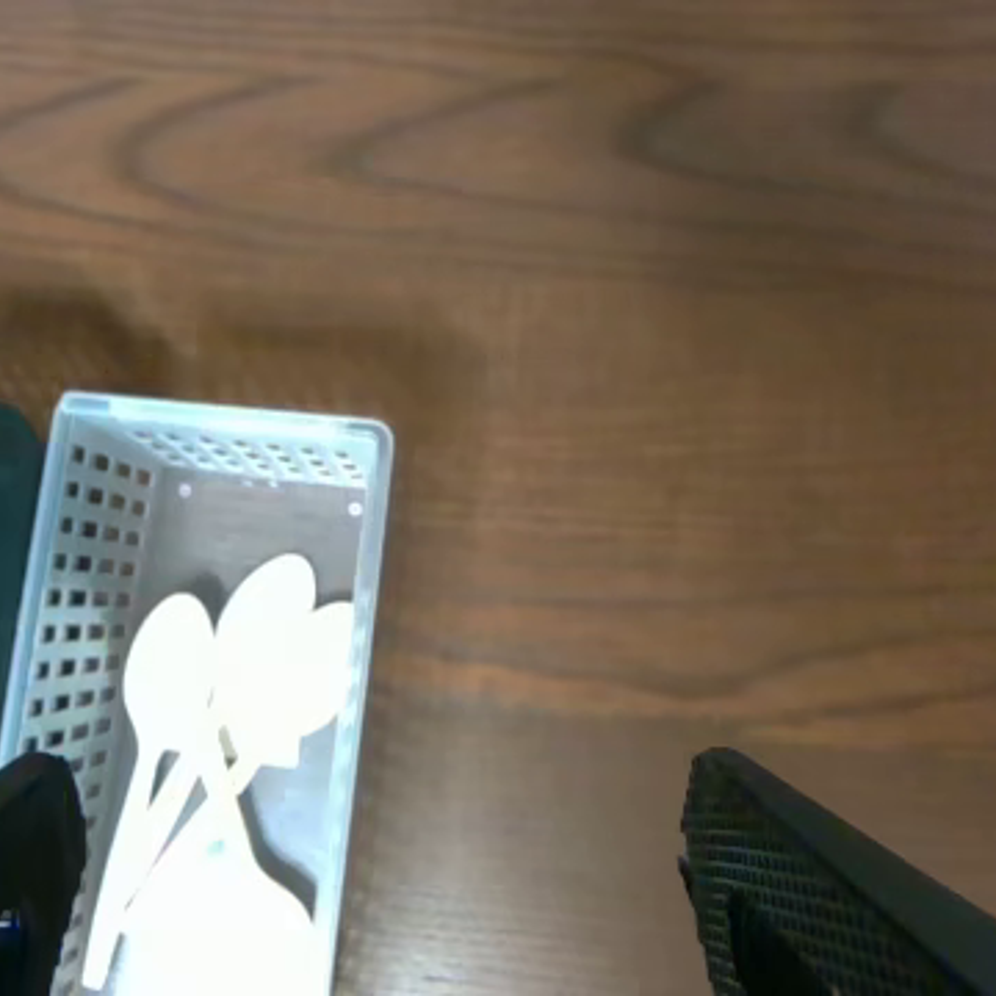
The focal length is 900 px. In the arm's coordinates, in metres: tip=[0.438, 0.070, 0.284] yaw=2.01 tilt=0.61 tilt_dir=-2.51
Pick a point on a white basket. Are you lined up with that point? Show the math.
White basket: pixel (192, 488)
Where the gripper would land if lowered vertically: (457, 692)
Offset right in the image ≈ -0.118 m
Offset up in the image ≈ 0.088 m
Image right, in the arm's axes = (cos(yaw), sin(yaw)) = (cos(2.01), sin(2.01)) = (-0.425, 0.905)
Image up, in the arm's axes = (-sin(yaw), cos(yaw)) = (-0.905, -0.425)
Move = offset right × image right + offset up × image up = -0.118 × (-0.425, 0.905) + 0.088 × (-0.905, -0.425) = (-0.029, -0.144) m
New position = tip + move = (0.438, 0.070) + (-0.029, -0.144) = (0.409, -0.074) m
Length of the move = √((-0.029)² + (-0.144)²) = 0.147 m
Lined up (within 0.02 m)? 0.147 ≥ 0.02, so no
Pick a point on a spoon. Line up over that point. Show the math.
Spoon: pixel (167, 676)
Where the gripper would land if lowered vertically: (457, 692)
Offset right in the image ≈ -0.122 m
Offset up in the image ≈ 0.006 m
Image right, in the arm's axes = (cos(yaw), sin(yaw)) = (cos(2.01), sin(2.01)) = (-0.425, 0.905)
Image up, in the arm's axes = (-sin(yaw), cos(yaw)) = (-0.905, -0.425)
Move = offset right × image right + offset up × image up = -0.122 × (-0.425, 0.905) + 0.006 × (-0.905, -0.425) = (0.046, -0.113) m
New position = tip + move = (0.438, 0.070) + (0.046, -0.113) = (0.484, -0.043) m
Length of the move = √(0.046² + (-0.113)²) = 0.122 m
Already lined up (within 0.02 m)? 0.122 ≥ 0.02, so no
